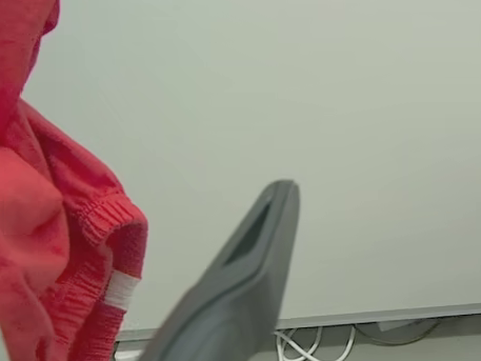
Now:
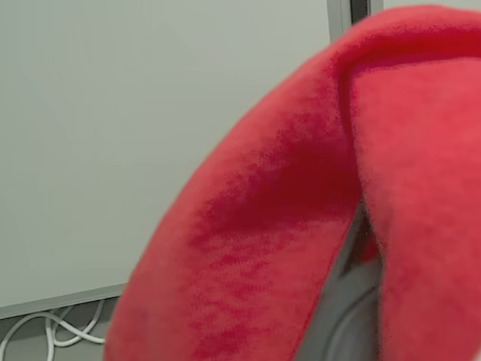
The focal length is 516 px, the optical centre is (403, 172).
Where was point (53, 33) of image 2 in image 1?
[322, 96]
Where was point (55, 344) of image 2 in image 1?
out of view
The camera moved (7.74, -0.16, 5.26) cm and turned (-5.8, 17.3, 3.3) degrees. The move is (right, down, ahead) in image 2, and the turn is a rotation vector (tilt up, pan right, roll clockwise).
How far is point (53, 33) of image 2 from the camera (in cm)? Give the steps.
Match in image 1: (322, 96)
Lens distortion: too large to triangulate
Depth: about 60.1 cm
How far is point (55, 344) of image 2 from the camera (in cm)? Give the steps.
Match in image 1: out of view, so can't triangulate
Depth: about 76.8 cm
